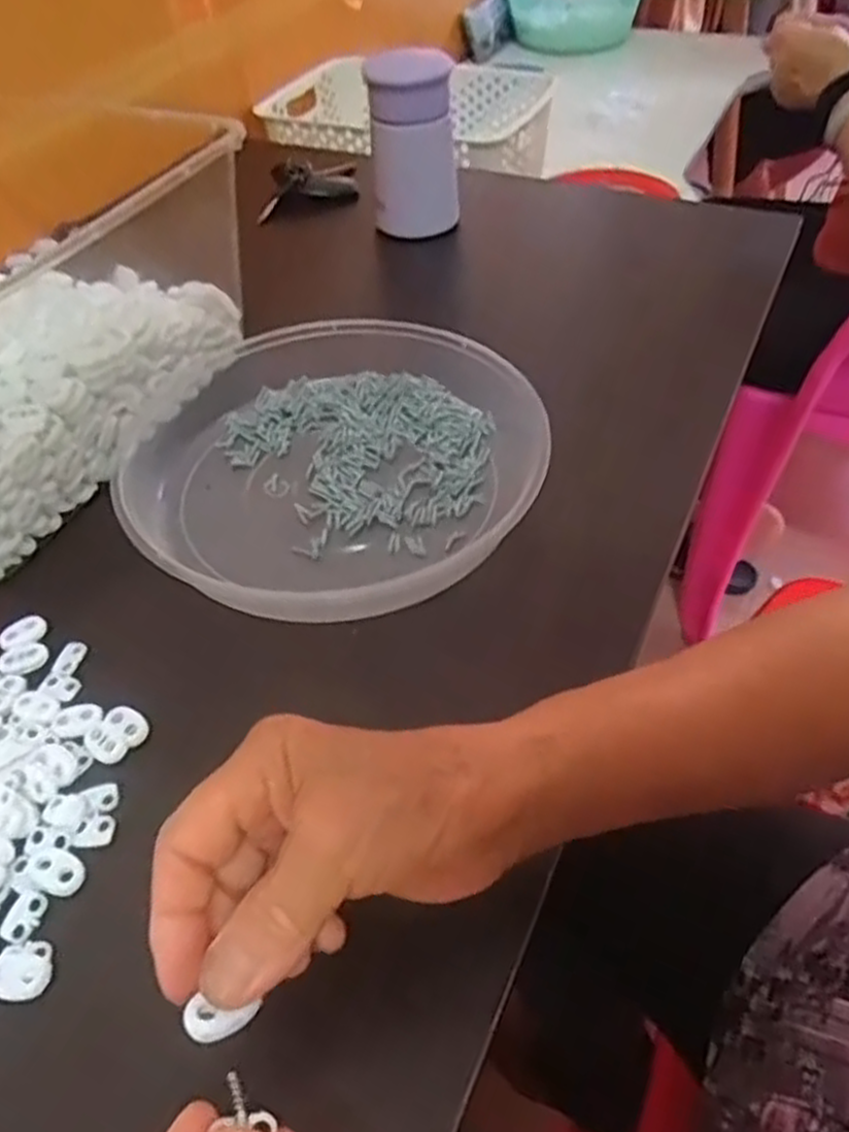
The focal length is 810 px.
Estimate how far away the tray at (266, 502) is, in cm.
46.7
